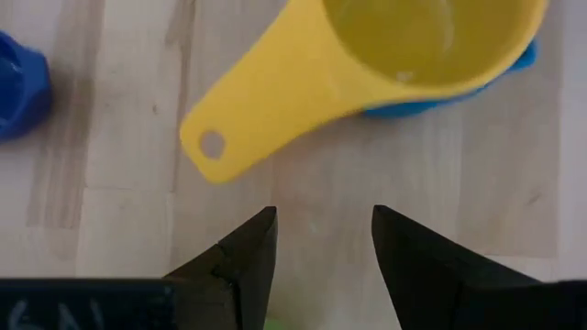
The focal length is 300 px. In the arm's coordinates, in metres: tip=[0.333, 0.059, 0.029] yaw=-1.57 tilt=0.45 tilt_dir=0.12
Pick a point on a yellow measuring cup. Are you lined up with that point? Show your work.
Yellow measuring cup: at (290, 91)
Where the gripper would land: (321, 212)
Offset right in the picture ≈ -0.011 m
Offset up in the picture ≈ 0.042 m
Picture right, in the arm's axes = (cos(yaw), sin(yaw)) = (cos(-1.57), sin(-1.57)) = (0.001, -1.000)
Picture up, in the arm's axes = (-sin(yaw), cos(yaw)) = (1.000, 0.001)
Move = offset right · picture right + offset up · picture up = -0.011 · (0.001, -1.000) + 0.042 · (1.000, 0.001) = (0.042, 0.011) m
New position = tip + move = (0.333, 0.059) + (0.042, 0.011) = (0.375, 0.070) m
Length of the move = √(0.042² + 0.011²) = 0.043 m
Lined up (within 0.02 m)? 0.043 ≥ 0.02, so no
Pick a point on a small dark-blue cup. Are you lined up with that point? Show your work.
Small dark-blue cup: at (25, 82)
Where the gripper would land: (321, 212)
Offset right in the picture ≈ -0.127 m
Offset up in the picture ≈ 0.055 m
Picture right, in the arm's axes = (cos(yaw), sin(yaw)) = (cos(-1.57), sin(-1.57)) = (0.001, -1.000)
Picture up, in the arm's axes = (-sin(yaw), cos(yaw)) = (1.000, 0.001)
Move = offset right · picture right + offset up · picture up = -0.127 · (0.001, -1.000) + 0.055 · (1.000, 0.001) = (0.055, 0.127) m
New position = tip + move = (0.333, 0.059) + (0.055, 0.127) = (0.388, 0.186) m
Length of the move = √(0.055² + 0.127²) = 0.138 m
Lined up (within 0.02 m)? 0.138 ≥ 0.02, so no
